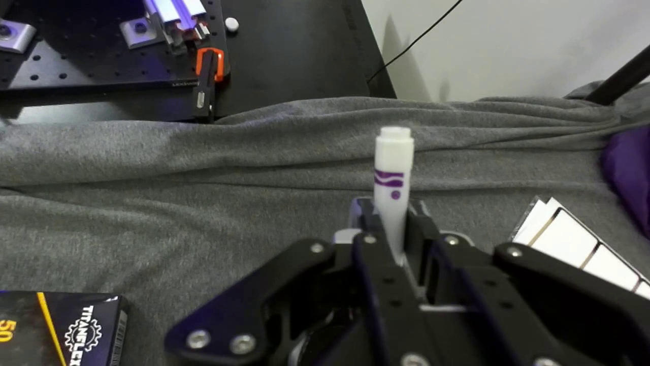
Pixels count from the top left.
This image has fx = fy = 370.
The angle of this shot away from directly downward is 28°.
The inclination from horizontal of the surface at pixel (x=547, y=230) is 4°.
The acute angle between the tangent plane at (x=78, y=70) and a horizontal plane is 2°.
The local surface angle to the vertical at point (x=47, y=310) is 81°.
